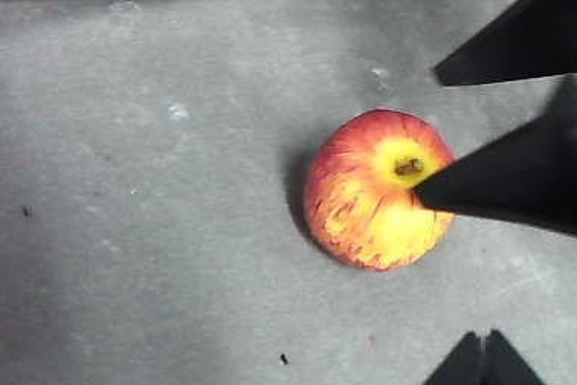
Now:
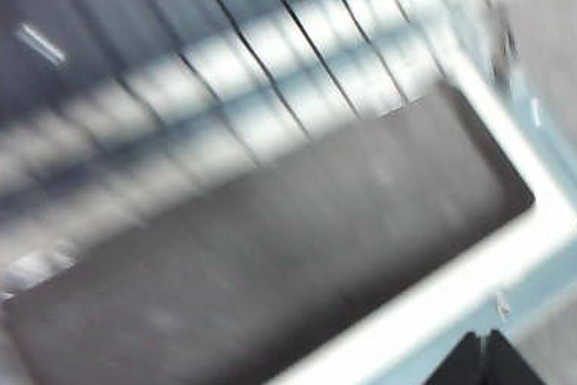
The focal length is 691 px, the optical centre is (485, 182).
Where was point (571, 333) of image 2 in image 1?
[519, 233]
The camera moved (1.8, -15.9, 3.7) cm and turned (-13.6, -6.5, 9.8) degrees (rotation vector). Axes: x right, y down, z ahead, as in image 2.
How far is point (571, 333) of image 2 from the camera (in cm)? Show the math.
Match in image 1: (519, 233)
Lens distortion: small
Corrected for the turn = (519, 233) rotated by (13.6, 6.5, -9.8) degrees = (593, 54)
Parallax in y = 54 - 333 = -279 px
Pixels from centre = 54 - 182 = -128 px
Depth = (focal length × move down - pixels from centre × move ahead) / parallax = (691 × (-15.9) - (-128) × 3.7) / (-279) = (-10986.9 - (-473.6)) / (-279) = -10513.3 / (-279) = 37.7 cm
